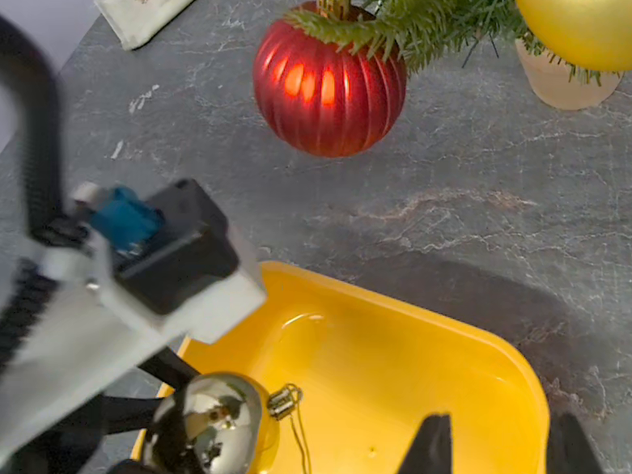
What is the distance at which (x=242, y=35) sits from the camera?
1.950 ft

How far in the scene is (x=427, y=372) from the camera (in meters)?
0.374

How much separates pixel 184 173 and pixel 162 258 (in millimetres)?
371

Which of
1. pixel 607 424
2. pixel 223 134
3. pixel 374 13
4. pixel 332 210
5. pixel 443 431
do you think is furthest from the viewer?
pixel 223 134

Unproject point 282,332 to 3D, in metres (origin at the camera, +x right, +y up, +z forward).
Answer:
(-0.018, -0.062, 0.443)

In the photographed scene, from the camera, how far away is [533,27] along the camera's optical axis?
0.445ft

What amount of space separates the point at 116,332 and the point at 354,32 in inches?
4.74

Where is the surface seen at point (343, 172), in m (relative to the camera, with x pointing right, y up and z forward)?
(0.025, 0.051, 0.468)

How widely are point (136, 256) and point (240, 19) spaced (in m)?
0.459

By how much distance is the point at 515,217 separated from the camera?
37.3 cm

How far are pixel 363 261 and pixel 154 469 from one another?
0.206 m

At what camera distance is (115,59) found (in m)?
0.684

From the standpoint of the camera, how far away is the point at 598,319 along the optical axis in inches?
12.69

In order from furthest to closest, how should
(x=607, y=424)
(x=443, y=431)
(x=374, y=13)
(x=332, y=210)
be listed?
1. (x=332, y=210)
2. (x=607, y=424)
3. (x=374, y=13)
4. (x=443, y=431)

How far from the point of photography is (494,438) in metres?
0.338

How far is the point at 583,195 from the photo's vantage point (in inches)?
13.73

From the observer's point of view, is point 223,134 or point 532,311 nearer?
point 532,311

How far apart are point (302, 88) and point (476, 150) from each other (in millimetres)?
242

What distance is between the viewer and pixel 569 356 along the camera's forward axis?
32.8 cm

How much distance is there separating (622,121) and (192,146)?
1.300ft

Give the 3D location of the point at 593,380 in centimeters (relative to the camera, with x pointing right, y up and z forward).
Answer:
(16.7, -8.4, 31.6)

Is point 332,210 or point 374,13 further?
point 332,210
